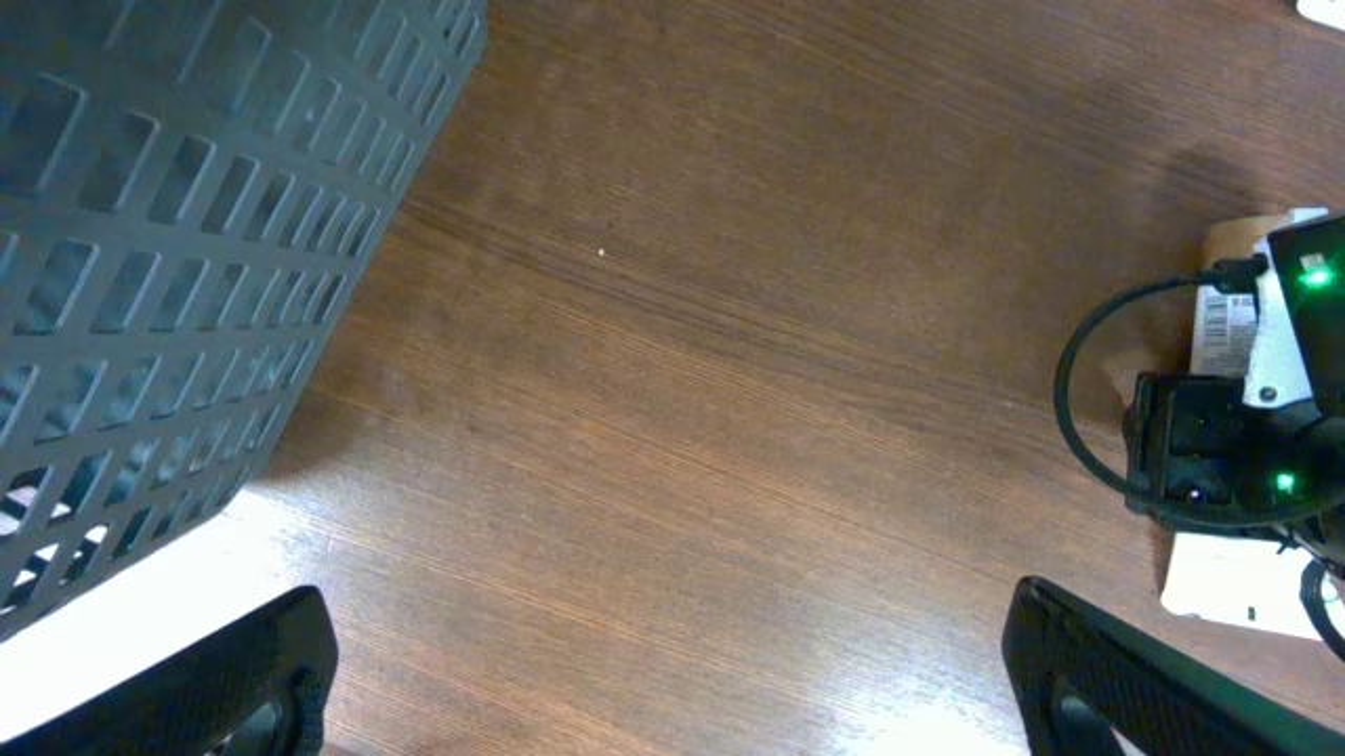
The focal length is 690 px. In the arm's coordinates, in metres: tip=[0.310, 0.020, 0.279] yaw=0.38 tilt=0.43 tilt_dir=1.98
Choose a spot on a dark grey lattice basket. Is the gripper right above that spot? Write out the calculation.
Dark grey lattice basket: at (221, 124)
Going straight down, the gripper lands at: (680, 426)
Offset right in the image ≈ -0.135 m
Offset up in the image ≈ 0.106 m
Image right, in the arm's axes = (cos(yaw), sin(yaw)) = (cos(0.38), sin(0.38)) = (0.929, 0.371)
Image up, in the arm's axes = (-sin(yaw), cos(yaw)) = (-0.371, 0.929)
Move = offset right × image right + offset up × image up = -0.135 × (0.929, 0.371) + 0.106 × (-0.371, 0.929) = (-0.165, 0.048) m
New position = tip + move = (0.310, 0.020) + (-0.165, 0.048) = (0.145, 0.068) m
Length of the move = √((-0.165)² + 0.048²) = 0.172 m
Lined up (within 0.02 m)? 0.172 ≥ 0.02, so no
